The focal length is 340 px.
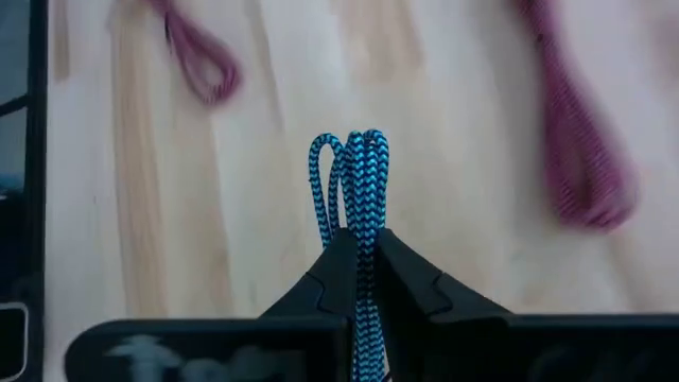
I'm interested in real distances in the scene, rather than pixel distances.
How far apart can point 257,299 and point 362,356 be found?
0.307ft

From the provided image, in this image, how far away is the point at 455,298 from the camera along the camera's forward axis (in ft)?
0.21

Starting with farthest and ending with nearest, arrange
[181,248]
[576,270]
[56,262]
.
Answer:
[56,262], [181,248], [576,270]

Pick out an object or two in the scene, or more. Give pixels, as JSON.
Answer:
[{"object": "folded teal braided USB cable", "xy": [352, 174]}]

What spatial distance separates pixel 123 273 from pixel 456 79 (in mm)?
221

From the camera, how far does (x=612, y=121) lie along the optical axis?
0.15 meters

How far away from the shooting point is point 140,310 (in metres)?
0.20

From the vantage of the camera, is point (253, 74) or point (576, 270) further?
point (253, 74)

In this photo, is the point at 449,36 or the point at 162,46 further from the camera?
the point at 162,46

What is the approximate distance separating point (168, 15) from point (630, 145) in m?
0.27

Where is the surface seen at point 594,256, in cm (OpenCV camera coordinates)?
(10.8, 2.8, 14.4)

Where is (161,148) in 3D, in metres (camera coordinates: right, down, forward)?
(-0.112, -0.026, 0.219)

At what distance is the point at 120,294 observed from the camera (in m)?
0.20

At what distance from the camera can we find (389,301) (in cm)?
8.4

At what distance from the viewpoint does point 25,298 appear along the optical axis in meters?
0.22

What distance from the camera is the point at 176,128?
21.9 cm

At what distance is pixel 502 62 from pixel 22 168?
0.33m

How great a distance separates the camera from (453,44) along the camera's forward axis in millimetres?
180
